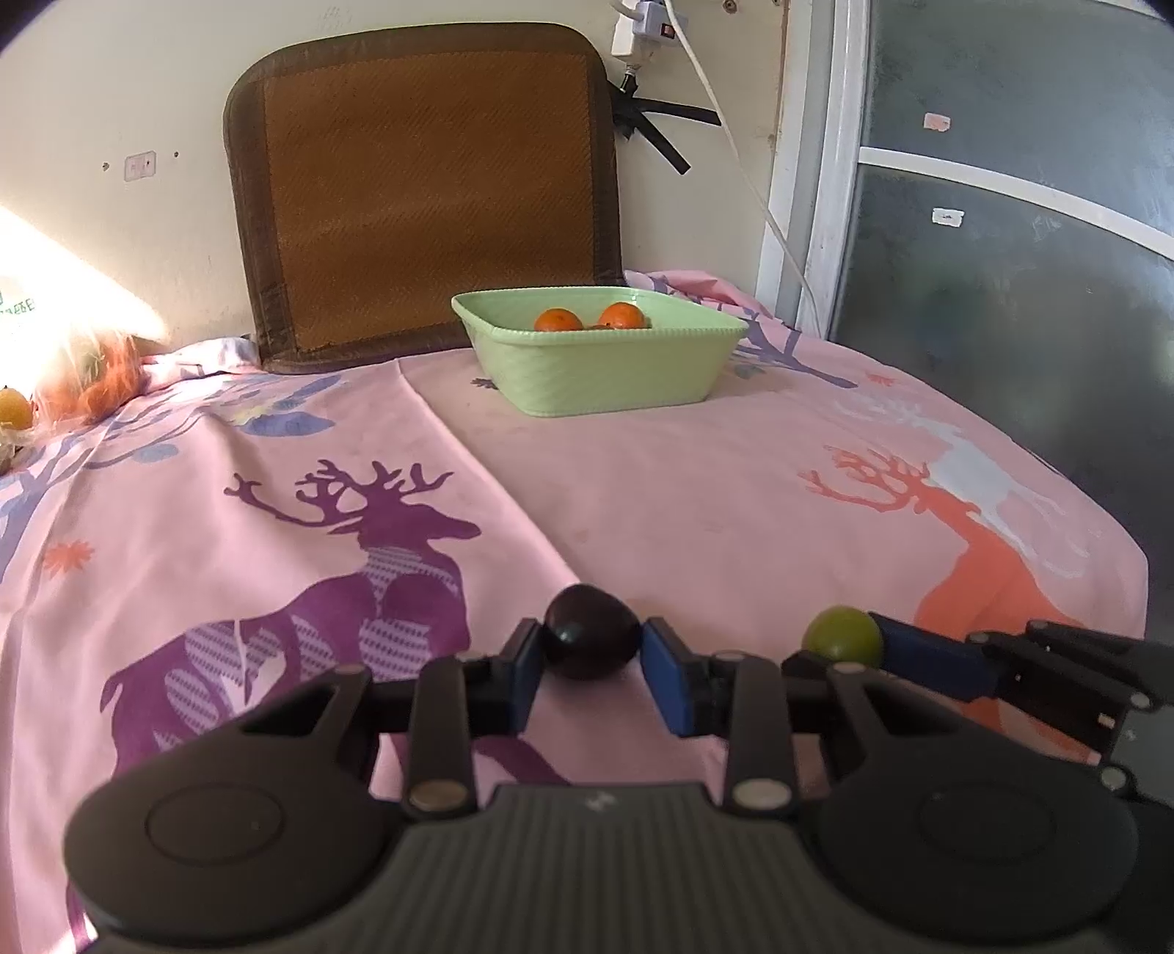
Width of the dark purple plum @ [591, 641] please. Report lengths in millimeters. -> 27 mm or so.
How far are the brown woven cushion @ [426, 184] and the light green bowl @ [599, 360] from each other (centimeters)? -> Somewhere around 30.9 cm.
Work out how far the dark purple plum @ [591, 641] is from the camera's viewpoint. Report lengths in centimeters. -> About 14.4 cm from the camera.
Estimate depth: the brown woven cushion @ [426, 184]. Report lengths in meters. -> 0.434 m, roughly.
